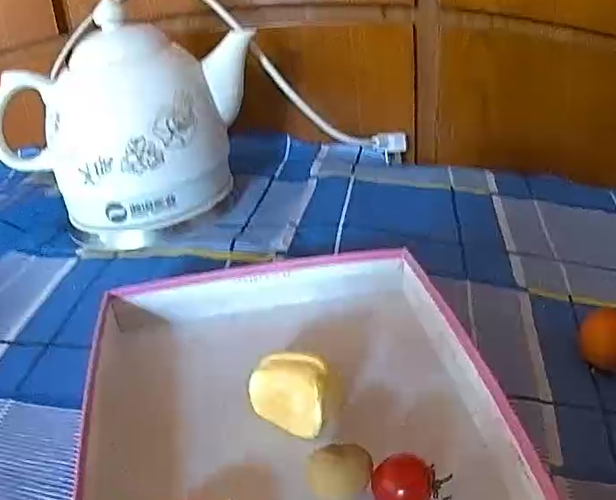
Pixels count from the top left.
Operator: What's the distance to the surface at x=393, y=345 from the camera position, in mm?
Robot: About 306mm.
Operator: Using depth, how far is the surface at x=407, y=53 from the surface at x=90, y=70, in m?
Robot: My estimate is 0.309m.
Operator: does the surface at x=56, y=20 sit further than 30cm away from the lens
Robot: yes
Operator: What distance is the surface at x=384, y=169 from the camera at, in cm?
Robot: Approximately 54.0cm.
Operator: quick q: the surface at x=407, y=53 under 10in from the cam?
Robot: no
